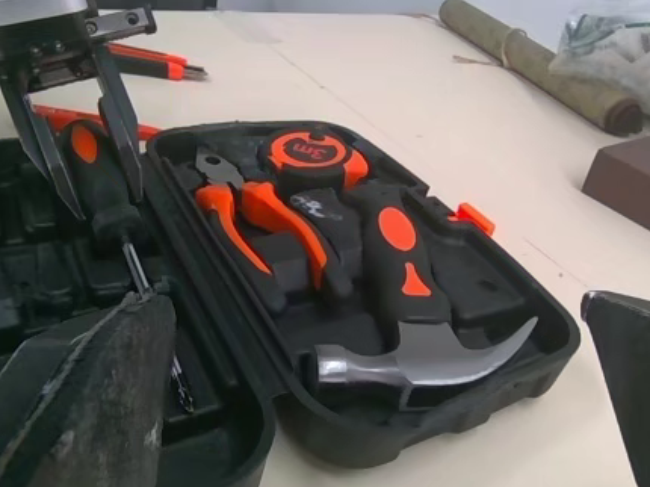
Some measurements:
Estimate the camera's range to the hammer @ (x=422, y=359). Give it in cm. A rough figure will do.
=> About 24 centimetres.
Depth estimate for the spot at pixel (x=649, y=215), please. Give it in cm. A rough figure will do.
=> About 42 centimetres.
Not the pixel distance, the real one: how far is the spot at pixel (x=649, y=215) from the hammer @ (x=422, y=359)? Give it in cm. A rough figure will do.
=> About 28 centimetres.
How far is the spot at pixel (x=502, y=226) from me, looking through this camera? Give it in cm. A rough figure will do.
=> About 40 centimetres.
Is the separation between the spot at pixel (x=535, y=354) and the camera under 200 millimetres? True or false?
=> False.
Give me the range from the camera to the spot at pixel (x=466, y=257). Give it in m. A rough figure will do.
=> About 0.31 metres.
